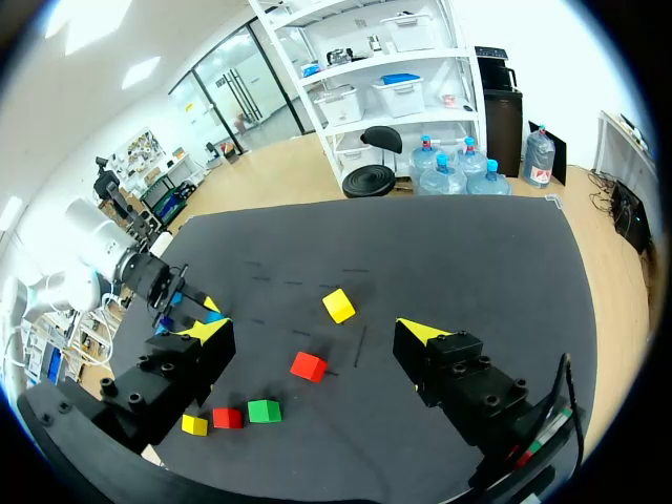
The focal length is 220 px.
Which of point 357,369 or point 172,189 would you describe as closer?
point 357,369

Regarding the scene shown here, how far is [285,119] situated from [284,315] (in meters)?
3.765

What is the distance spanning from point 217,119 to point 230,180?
1.663 meters

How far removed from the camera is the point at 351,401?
213mm

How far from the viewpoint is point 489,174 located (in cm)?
78.7

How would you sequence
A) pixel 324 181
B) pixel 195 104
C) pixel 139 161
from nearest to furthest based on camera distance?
pixel 324 181
pixel 139 161
pixel 195 104

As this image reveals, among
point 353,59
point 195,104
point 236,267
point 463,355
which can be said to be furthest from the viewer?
point 195,104

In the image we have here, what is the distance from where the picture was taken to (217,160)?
4.497 metres

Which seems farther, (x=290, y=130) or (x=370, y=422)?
(x=290, y=130)

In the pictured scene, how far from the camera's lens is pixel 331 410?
8.36 inches

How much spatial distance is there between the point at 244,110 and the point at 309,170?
7.477 feet

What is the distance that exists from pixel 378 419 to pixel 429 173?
3.645ft

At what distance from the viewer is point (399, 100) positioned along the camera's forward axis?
1.051 metres

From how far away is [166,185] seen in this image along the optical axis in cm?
362.0

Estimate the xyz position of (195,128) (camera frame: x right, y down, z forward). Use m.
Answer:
(-2.844, -2.634, 3.965)

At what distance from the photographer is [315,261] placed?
0.390 m

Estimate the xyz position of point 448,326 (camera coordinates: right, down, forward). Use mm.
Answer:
(158, 101, 228)

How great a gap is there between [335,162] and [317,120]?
0.362 m

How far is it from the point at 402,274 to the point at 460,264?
0.090 metres

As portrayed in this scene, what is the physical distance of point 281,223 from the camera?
0.511 meters

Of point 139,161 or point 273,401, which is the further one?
point 139,161

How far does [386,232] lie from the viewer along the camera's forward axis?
37.1 centimetres

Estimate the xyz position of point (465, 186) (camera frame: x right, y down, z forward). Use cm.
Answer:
(72.2, -28.9, 91.0)
